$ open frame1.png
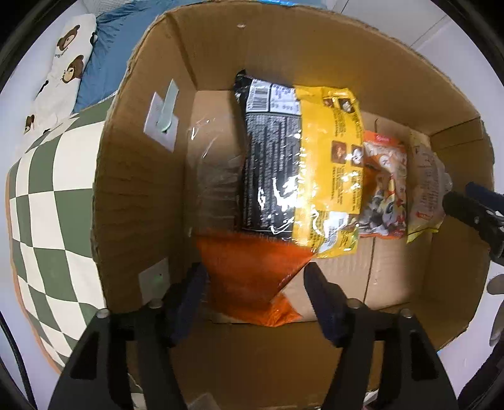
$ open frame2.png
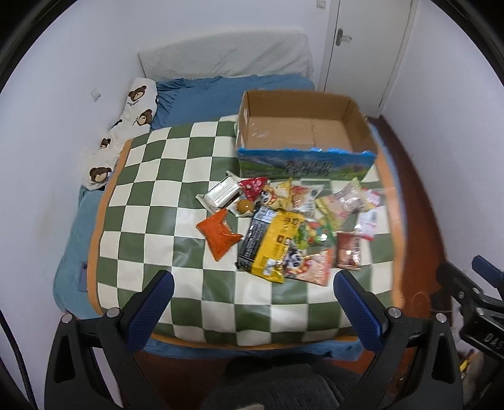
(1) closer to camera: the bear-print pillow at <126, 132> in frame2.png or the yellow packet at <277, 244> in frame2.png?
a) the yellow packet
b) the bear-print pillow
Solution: a)
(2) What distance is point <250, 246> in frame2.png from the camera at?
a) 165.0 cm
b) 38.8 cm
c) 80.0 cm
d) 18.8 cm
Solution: b)
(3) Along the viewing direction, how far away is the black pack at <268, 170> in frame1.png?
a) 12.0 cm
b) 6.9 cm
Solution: a)
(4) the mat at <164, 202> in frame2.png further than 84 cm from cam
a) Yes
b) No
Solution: b)
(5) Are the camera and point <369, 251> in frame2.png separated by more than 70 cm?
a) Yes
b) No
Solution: b)
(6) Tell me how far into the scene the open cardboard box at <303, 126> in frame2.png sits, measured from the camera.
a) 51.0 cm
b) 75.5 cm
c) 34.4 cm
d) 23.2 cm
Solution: a)
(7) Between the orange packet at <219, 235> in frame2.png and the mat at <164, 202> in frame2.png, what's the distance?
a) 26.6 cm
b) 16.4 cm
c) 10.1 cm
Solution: b)
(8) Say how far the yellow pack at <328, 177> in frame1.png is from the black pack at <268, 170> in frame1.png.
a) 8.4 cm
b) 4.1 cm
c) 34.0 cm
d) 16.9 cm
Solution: b)
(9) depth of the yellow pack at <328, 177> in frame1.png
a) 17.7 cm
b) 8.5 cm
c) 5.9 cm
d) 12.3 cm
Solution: d)
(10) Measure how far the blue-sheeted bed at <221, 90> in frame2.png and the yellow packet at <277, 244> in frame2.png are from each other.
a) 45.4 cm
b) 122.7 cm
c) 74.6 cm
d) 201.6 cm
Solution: b)
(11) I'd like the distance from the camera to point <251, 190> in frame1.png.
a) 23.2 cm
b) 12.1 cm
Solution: b)
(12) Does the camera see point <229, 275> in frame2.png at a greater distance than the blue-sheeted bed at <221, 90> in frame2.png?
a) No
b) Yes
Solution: a)
